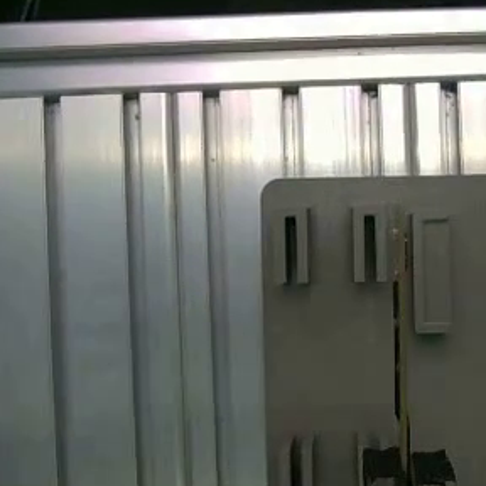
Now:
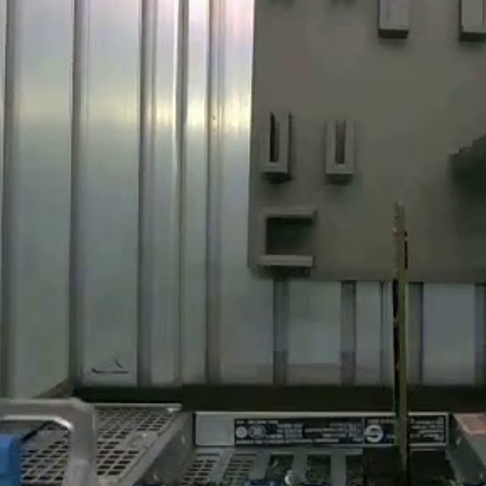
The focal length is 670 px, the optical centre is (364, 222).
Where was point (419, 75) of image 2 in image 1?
[462, 373]
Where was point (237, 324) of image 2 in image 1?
out of view
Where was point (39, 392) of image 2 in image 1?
out of view
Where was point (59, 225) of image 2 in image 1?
out of view
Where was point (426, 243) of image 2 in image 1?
out of view
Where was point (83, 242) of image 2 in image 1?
out of view
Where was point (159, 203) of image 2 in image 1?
out of view
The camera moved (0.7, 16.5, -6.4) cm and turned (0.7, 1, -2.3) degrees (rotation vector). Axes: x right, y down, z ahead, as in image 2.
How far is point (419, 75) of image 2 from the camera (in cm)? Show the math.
In image 1: (462, 373)
Lens distortion: small
Corrected for the turn = (462, 373) rotated by (-0.7, -1, 2.3) degrees = (444, 385)
Disparity in y = 385 - 75 = 310 px
Pixels from centre = 385 - 222 = 163 px
Depth = (focal length * move down - pixels from centre * move ahead) / disparity = (670 * 16.5 - 163 * (-6.4)) / 310 = (11055 - (-1043.2)) / 310 = 12098.2 / 310 = 39.0 cm
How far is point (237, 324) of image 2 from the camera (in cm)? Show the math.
In image 1: out of view, so can't triangulate
Depth by eye ≈ 39.3 cm
